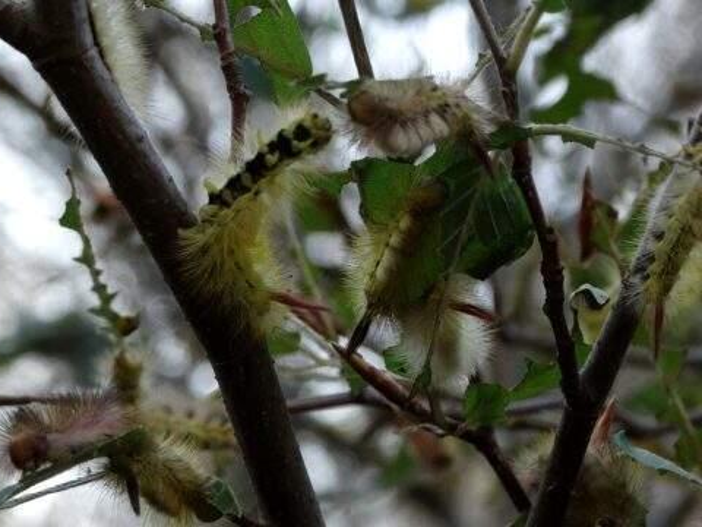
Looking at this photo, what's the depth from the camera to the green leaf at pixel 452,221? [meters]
about 0.290 m

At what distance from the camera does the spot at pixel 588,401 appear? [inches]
about 11.4 in

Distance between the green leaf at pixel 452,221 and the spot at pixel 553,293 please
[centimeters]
about 1.9 cm

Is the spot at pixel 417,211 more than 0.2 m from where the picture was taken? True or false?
true

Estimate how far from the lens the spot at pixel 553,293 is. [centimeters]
about 28.5 cm

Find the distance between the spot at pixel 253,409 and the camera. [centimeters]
about 29.8 cm

